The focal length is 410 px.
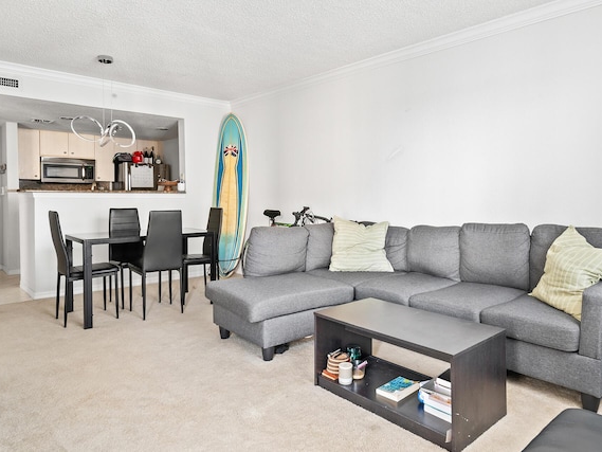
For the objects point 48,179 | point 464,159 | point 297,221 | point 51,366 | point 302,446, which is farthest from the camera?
point 48,179

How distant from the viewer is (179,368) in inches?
105

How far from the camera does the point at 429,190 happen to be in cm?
369

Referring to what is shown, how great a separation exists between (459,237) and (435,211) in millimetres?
476

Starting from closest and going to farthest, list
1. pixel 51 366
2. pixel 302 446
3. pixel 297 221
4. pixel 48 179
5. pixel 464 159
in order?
pixel 302 446, pixel 51 366, pixel 464 159, pixel 297 221, pixel 48 179

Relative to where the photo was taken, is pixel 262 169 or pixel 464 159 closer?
pixel 464 159

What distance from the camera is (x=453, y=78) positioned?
3489 mm

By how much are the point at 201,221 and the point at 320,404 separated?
4.20m

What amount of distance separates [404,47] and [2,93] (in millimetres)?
4077

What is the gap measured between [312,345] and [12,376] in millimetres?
1927

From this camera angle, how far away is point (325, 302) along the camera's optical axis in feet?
9.82

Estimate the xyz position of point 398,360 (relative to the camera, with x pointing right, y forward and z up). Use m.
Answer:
(0.66, 2.76, -0.90)

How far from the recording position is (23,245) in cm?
494

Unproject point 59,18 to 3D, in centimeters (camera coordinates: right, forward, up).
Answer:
(-185, 322, 159)

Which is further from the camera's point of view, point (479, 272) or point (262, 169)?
point (262, 169)

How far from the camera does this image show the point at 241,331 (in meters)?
2.90

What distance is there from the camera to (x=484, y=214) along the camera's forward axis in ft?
10.9

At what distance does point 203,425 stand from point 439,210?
8.49 feet

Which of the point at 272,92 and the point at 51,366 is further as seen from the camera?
the point at 272,92

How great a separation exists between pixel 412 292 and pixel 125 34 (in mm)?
3114

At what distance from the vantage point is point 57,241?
3.73 meters

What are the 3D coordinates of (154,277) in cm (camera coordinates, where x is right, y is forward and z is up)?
(-189, 541, -67)

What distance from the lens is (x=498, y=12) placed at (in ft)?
9.91
